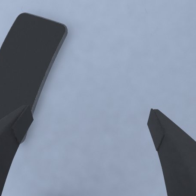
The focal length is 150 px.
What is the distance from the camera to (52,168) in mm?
162

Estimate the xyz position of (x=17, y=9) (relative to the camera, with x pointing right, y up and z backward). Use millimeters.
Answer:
(-111, 120, -153)

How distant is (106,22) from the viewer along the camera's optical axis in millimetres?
167

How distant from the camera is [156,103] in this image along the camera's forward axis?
175 millimetres

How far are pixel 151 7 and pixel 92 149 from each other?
0.211 m

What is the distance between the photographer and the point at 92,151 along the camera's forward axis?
167 mm

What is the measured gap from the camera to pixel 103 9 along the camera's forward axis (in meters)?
0.166

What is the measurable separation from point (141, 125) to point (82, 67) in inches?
3.94

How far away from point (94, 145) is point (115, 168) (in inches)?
1.64

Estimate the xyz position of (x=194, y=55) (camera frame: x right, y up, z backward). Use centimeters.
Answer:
(14.8, 6.5, -18.3)

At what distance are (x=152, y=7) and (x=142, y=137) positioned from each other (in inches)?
7.15

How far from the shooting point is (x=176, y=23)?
0.179m

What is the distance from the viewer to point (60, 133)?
0.163 meters

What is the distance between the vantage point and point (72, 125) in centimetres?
16.4
